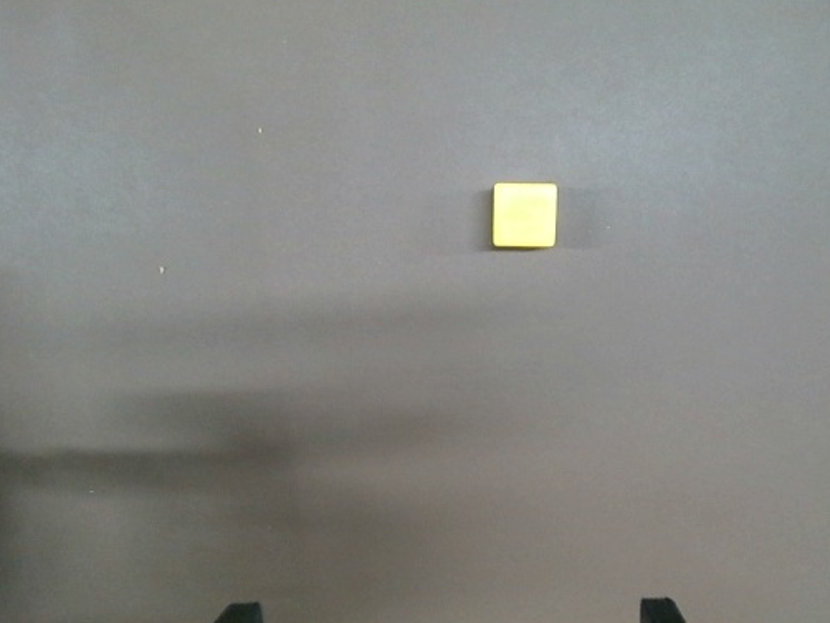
To grasp the yellow block at column 526, row 205, the gripper must open about 5.1 centimeters.
The range from the camera to the yellow block at column 526, row 205 is 51.9 centimeters.
